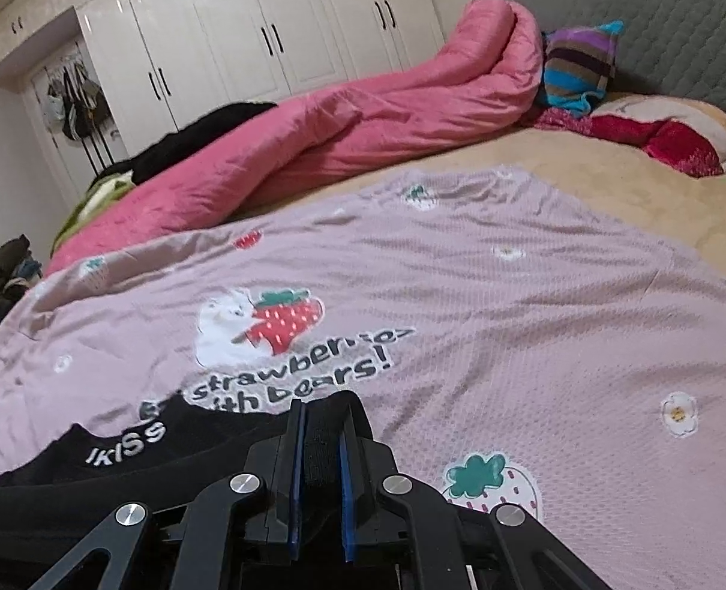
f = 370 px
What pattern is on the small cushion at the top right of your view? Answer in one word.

Stripes

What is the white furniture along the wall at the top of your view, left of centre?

White cupboards with black handles

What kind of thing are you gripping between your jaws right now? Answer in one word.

Fabric

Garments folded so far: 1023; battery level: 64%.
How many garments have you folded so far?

1023 garments

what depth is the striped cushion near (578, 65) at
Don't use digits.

thirty-one inches

